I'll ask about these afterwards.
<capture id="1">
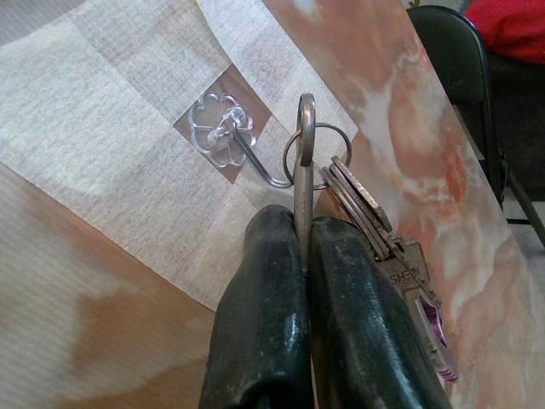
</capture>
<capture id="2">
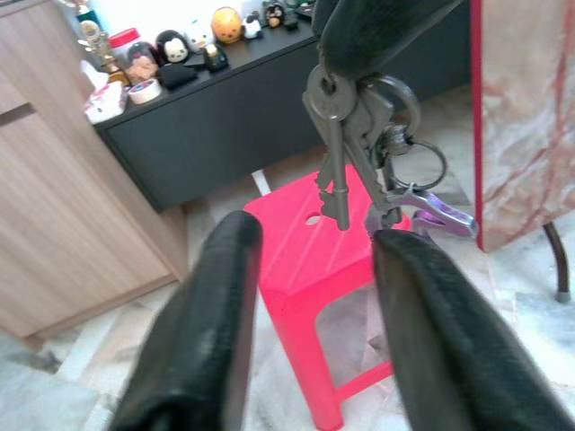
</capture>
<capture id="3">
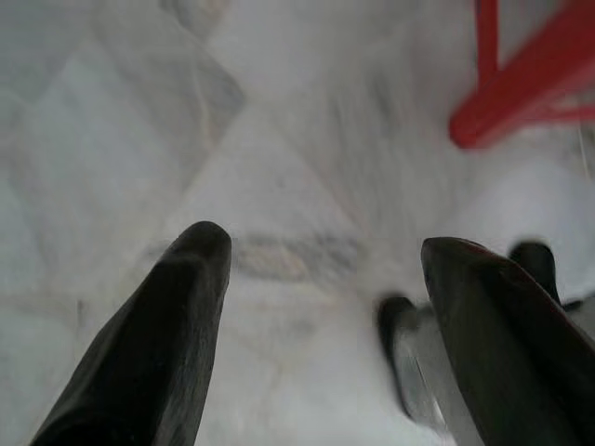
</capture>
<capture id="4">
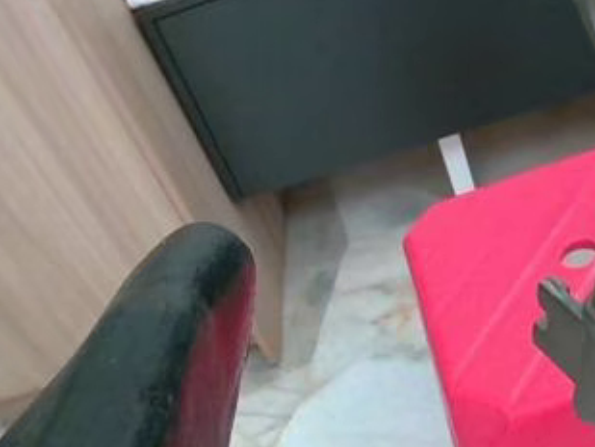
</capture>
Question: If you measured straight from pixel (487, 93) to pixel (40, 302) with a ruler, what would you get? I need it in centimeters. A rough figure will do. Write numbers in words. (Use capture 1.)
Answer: Seventy-one centimetres.

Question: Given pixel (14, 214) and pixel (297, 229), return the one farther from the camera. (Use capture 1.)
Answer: Pixel (297, 229).

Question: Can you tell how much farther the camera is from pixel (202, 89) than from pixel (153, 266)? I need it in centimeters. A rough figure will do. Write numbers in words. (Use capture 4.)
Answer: One hundred six centimetres.

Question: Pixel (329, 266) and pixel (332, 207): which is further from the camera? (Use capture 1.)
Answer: Pixel (332, 207).

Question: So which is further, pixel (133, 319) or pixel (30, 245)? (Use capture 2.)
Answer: Pixel (133, 319).

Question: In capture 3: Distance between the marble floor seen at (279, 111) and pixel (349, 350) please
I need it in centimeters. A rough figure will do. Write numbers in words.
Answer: Forty-two centimetres.

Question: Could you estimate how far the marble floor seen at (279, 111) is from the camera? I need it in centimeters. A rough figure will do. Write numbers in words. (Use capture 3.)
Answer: Sixty-four centimetres.

